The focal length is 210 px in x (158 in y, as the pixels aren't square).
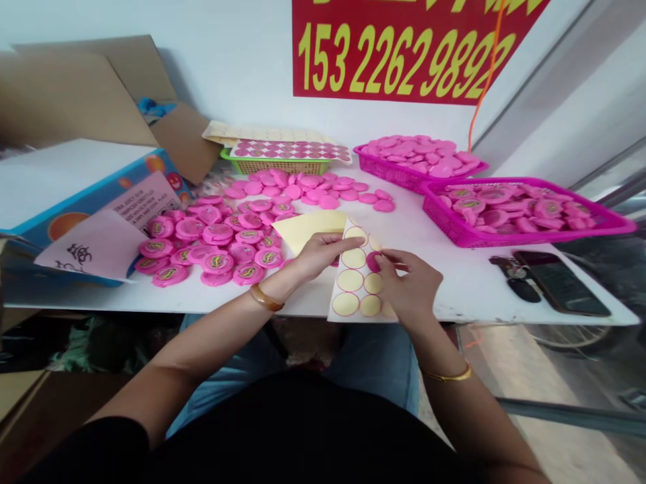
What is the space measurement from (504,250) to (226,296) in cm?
60.6

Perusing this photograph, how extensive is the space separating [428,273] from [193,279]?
379mm

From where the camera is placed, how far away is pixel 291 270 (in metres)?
0.291

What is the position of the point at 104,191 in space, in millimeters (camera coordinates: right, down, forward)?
(-340, -105, 307)

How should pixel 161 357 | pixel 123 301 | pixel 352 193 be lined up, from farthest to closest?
pixel 352 193
pixel 123 301
pixel 161 357

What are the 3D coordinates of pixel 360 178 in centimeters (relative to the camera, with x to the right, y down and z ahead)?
(12.5, -28.4, 71.2)

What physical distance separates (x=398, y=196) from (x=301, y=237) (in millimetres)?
400

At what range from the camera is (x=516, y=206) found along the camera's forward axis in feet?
1.550

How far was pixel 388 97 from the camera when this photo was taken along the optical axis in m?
0.675

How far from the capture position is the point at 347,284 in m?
0.302

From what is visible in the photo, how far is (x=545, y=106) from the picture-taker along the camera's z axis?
25.63 inches

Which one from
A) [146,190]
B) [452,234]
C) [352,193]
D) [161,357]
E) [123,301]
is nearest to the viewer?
[161,357]

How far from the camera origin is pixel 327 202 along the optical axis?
55.5 centimetres

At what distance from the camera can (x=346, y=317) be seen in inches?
11.73

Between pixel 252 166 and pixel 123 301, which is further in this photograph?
pixel 252 166

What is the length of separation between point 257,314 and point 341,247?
0.161 meters

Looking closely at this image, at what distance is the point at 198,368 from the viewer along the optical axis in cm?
24.3

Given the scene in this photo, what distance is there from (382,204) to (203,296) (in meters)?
0.505

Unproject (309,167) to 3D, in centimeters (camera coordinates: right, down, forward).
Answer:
(-4.2, -31.1, 66.0)

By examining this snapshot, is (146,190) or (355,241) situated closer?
(355,241)

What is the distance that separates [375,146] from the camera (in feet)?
2.197

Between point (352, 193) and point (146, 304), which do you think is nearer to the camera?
point (146, 304)

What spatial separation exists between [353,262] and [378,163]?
0.537 m
